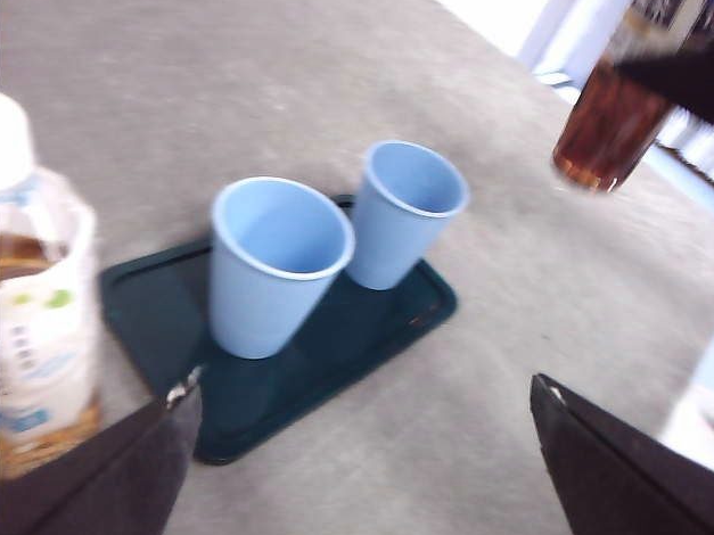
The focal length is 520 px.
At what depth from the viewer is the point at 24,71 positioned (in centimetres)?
48.6

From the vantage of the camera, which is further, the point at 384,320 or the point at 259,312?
the point at 384,320

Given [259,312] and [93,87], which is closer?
[259,312]

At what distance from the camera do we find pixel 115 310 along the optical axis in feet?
1.177

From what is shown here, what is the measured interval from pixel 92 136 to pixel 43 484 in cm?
45.0

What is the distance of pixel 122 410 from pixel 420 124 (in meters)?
0.503

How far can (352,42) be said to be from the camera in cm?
76.1

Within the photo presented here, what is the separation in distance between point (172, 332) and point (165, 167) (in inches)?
6.89

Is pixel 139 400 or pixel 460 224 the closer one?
pixel 139 400

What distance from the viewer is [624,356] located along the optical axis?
51.6 centimetres

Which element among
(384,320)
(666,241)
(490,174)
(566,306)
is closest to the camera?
(384,320)

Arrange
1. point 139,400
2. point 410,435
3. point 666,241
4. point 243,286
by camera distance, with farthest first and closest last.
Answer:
point 666,241, point 410,435, point 139,400, point 243,286

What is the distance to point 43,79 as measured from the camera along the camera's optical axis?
48.7 cm

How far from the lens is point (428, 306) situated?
46.5 cm

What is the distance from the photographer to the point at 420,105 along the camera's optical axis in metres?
0.709

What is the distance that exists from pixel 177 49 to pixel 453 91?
1.292 feet

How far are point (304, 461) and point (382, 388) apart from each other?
84mm

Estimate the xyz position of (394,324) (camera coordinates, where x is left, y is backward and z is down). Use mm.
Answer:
(-32, -438, 49)

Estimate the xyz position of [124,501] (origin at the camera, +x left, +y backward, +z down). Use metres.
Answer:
(0.041, -0.092, 0.041)

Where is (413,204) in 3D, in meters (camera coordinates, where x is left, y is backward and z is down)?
(-0.049, -0.443, -0.054)

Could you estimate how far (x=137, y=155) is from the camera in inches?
18.31

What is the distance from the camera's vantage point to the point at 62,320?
19.7 centimetres

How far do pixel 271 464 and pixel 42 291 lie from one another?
198 millimetres
